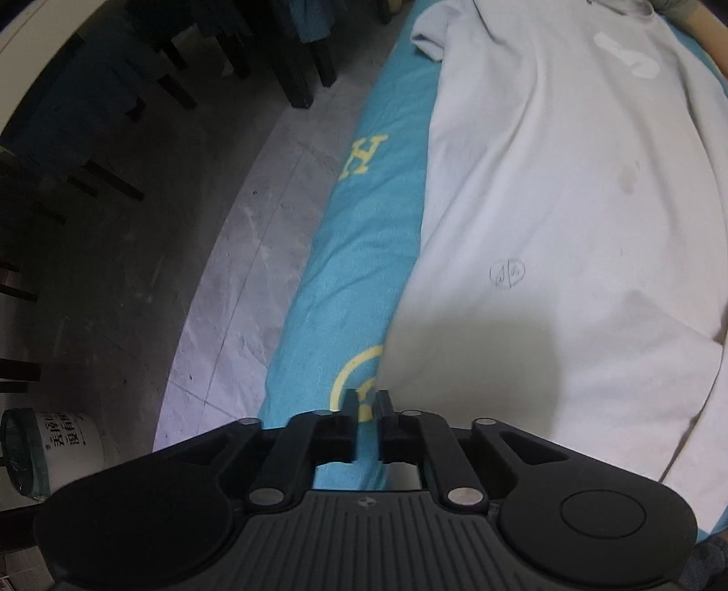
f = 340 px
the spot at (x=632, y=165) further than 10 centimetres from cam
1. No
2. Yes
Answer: 2.
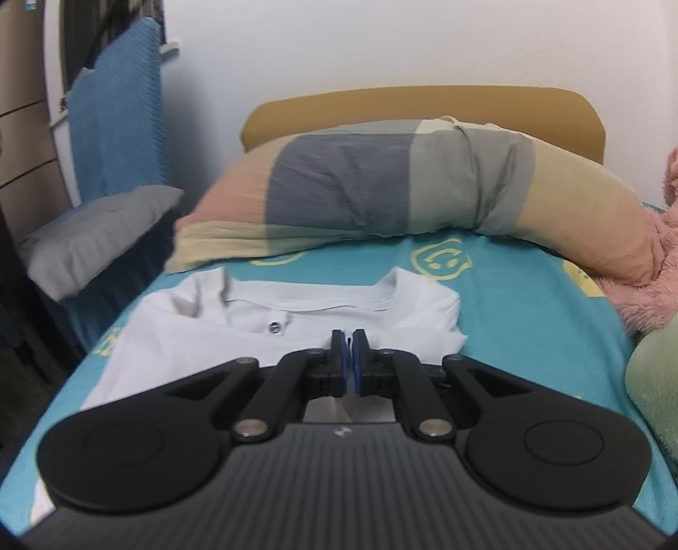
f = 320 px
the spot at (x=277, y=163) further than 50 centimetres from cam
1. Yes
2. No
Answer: 2.
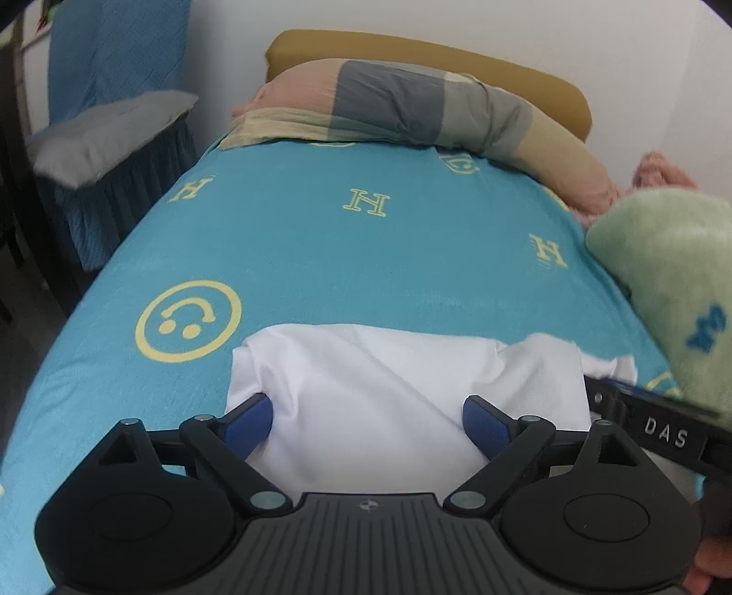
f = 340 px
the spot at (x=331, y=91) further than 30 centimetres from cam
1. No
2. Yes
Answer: 2.
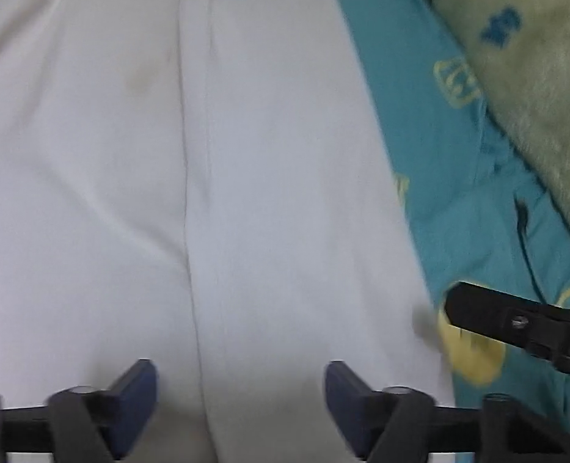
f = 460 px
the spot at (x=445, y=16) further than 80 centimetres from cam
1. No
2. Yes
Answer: 1.
